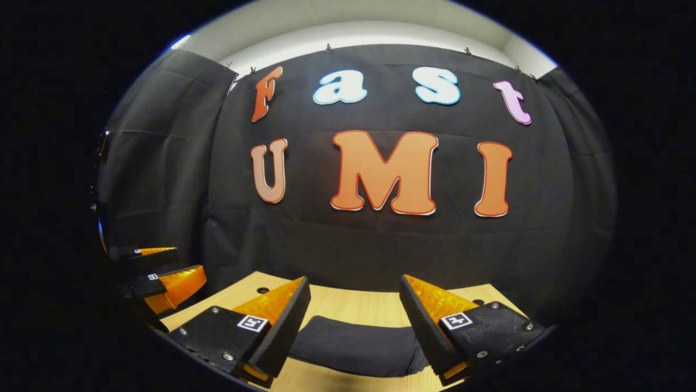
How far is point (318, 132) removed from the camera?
613mm

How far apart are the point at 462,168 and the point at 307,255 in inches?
26.94

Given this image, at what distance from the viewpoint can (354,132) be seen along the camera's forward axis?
1.883 feet

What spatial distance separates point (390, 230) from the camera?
0.574 m

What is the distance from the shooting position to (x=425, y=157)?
0.524 m

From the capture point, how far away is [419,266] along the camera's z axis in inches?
22.04

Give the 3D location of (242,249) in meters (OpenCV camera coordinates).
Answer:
(-0.551, 0.310, 0.770)

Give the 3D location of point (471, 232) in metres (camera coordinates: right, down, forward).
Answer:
(0.432, 0.143, 0.502)

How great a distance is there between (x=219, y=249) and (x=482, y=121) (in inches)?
55.17

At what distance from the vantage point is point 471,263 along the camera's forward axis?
50.7cm

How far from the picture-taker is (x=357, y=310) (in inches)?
19.07

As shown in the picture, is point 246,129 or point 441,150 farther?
point 246,129

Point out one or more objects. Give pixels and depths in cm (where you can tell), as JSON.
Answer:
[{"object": "light wooden table", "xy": [355, 304], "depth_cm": 51.9}, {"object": "dark jeans", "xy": [355, 345]}]

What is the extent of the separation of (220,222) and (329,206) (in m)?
0.630

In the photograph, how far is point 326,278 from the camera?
25.83 inches

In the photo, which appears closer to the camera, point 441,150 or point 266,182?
point 441,150

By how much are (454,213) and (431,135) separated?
0.305m
